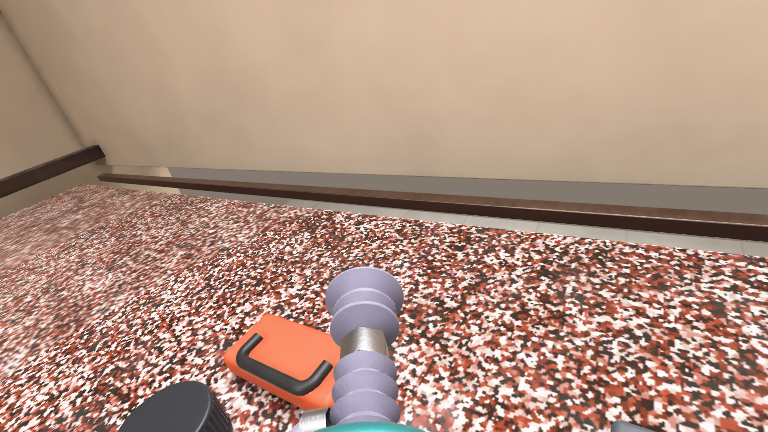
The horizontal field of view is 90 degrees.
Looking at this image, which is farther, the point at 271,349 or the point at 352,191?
the point at 352,191

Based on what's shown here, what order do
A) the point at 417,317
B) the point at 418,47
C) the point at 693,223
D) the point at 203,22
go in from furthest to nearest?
the point at 203,22 → the point at 418,47 → the point at 693,223 → the point at 417,317

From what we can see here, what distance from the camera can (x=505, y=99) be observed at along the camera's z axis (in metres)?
0.600

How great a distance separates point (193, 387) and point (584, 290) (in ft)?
1.160

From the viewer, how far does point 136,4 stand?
3.101 feet

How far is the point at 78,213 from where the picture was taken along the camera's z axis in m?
0.969

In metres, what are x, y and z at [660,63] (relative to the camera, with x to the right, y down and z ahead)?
(0.346, -0.191, 0.479)

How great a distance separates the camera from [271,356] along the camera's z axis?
1.145 feet

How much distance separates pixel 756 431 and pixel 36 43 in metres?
1.954

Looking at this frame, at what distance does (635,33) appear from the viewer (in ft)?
1.563

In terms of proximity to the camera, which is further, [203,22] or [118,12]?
[118,12]

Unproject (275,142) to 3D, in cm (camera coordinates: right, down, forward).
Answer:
(-26.7, -18.1, 94.2)

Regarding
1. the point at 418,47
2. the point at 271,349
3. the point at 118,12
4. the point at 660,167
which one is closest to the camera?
the point at 271,349

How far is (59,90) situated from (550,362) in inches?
72.88

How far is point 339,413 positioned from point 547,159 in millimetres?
612

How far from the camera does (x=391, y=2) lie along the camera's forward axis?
0.615 m

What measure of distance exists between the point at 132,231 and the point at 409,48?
650 mm

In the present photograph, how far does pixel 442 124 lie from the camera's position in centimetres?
68.0

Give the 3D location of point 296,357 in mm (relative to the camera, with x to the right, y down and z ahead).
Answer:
(-78, 126, 341)

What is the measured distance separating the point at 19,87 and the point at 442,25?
165.0cm

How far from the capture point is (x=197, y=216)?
2.522ft

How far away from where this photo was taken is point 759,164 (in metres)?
0.480

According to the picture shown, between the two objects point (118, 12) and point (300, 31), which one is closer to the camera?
point (300, 31)
